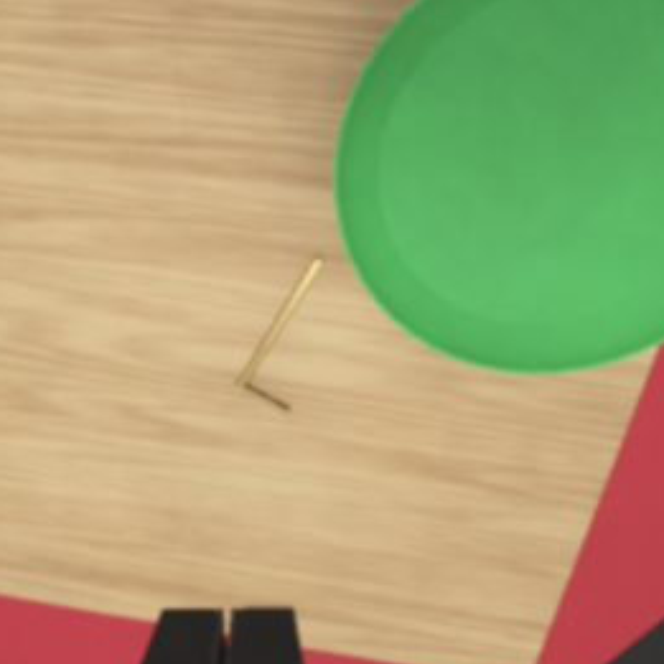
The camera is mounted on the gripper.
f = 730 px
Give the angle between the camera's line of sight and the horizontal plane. 63 degrees
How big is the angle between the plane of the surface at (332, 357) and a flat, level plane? 0 degrees
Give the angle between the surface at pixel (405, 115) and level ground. 1 degree
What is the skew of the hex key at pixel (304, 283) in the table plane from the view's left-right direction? 59 degrees
